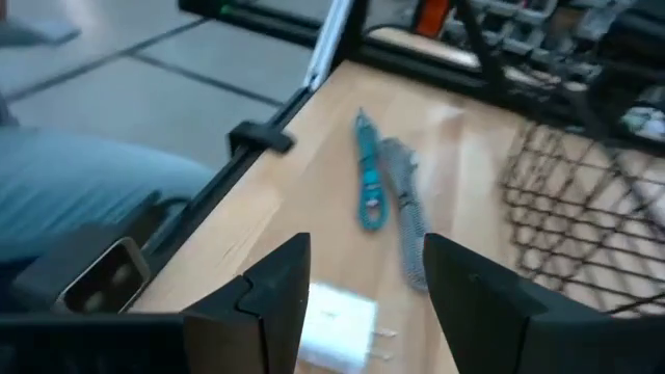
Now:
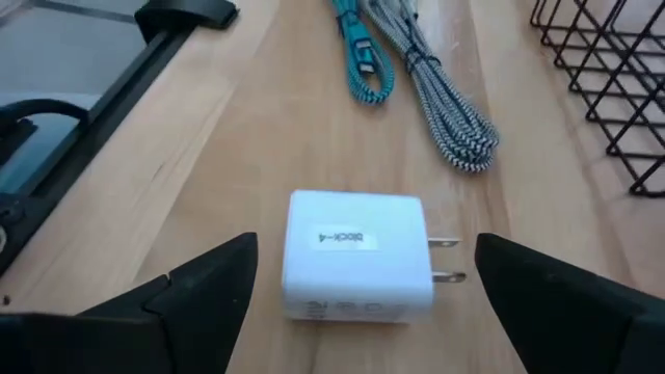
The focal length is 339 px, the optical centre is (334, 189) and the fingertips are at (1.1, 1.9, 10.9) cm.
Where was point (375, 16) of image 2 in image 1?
[386, 165]
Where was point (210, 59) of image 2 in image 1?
[270, 176]
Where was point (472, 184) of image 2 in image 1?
[421, 298]
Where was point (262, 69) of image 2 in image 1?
[302, 190]
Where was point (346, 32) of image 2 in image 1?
[362, 175]
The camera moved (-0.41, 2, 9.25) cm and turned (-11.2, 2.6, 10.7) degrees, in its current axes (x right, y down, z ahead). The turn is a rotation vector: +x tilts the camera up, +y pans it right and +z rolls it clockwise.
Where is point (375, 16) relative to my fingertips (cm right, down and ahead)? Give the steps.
In image 1: (386, 165)
Lens distortion: small
Without the rotation = (386, 165) rotated by (11.2, -2.6, -10.7) degrees = (360, 89)
Disparity in y = 89 − 16 = 73 px
Pixels from centre = 89 − 189 = -100 px
Depth = (focal length × move down − pixels from centre × move ahead) ÷ disparity = (339 × 2 − (-100) × 9.25) ÷ 73 = (678 − (-925)) ÷ 73 = 1603 ÷ 73 = 22.0 cm
Right of the camera = (x − centre x) × depth ÷ focal length = (375 − 334) × 22.0 ÷ 339 = 2.7 cm
Down from the camera = (y − centre y) × depth ÷ focal length = (16 − 189) × 22.0 ÷ 339 = -11.2 cm
Offset = (right, down, depth) − fingertips = (2.7, -11.2, 22.0) − (1.1, 1.9, 10.9) = (1.6, -13.1, 11.1) cm
Is that point where the fingertips would close? no
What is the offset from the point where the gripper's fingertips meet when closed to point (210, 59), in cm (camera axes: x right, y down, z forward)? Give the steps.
In image 1: (270, 176)
Lens distortion: small
Without the rotation = (270, 176) rotated by (11.2, -2.6, -10.7) degrees = (245, 122)
Disparity in y = 122 − 59 = 63 px
Pixels from centre = 122 − 189 = -67 px
Depth = (focal length × move down − pixels from centre × move ahead) ÷ disparity = (339 × 2 − (-67) × 9.25) ÷ 63 = (678 − (-619.75)) ÷ 63 = 1297.75 ÷ 63 = 20.6 cm
Right of the camera = (x − centre x) × depth ÷ focal length = (210 − 334) × 20.6 ÷ 339 = -7.5 cm
Down from the camera = (y − centre y) × depth ÷ focal length = (59 − 189) × 20.6 ÷ 339 = -7.9 cm
Offset = (right, down, depth) − fingertips = (-7.5, -7.9, 20.6) − (1.1, 1.9, 10.9) = (-8.6, -9.8, 9.7) cm
Is that point where the fingertips would close? no
